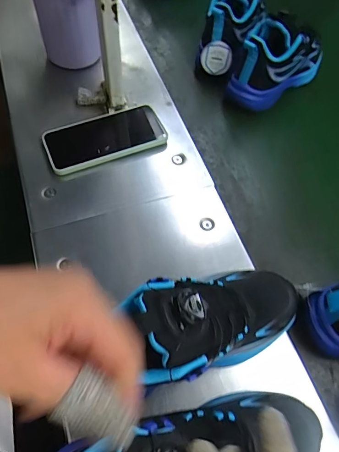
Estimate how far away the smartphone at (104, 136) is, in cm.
49.6
